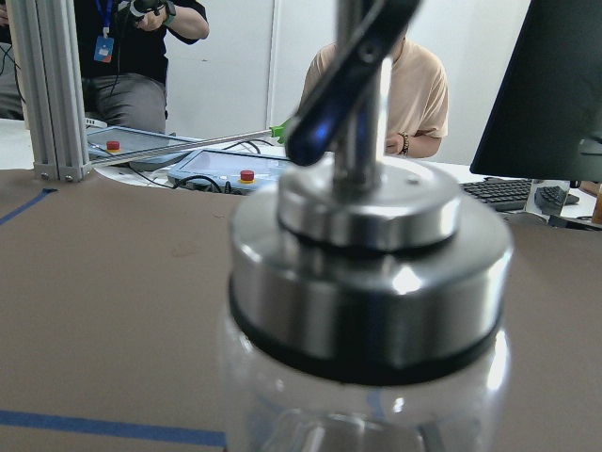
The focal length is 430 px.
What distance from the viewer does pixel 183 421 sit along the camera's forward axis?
271 mm

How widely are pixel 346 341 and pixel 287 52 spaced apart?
2.316 meters

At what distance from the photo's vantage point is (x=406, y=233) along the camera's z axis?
22.5 centimetres

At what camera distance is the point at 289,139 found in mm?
188

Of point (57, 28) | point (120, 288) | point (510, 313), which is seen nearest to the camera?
point (120, 288)

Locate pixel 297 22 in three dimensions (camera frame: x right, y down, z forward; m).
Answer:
(-0.023, -1.047, 2.249)

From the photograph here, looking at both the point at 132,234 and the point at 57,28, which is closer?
the point at 132,234

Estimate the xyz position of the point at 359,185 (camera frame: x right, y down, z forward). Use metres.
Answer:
(0.032, -0.022, 0.238)

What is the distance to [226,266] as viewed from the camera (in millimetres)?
447

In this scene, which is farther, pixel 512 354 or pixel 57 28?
pixel 57 28

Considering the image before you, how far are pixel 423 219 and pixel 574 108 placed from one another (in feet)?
2.008

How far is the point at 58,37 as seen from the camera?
1.722ft

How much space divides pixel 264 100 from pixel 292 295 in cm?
231.9

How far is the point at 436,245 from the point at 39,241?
40.9 cm

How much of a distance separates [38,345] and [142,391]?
9.5cm

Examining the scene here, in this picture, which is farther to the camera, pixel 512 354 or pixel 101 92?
pixel 101 92

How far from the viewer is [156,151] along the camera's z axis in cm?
95.0

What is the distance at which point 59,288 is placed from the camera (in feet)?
1.258

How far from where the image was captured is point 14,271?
15.78 inches

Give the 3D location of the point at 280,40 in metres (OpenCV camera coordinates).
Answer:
(-0.112, -0.969, 2.283)

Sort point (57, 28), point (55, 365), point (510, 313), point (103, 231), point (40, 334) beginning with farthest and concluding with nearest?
point (57, 28), point (103, 231), point (510, 313), point (40, 334), point (55, 365)

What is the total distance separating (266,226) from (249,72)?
226.2cm

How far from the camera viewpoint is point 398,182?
259 mm
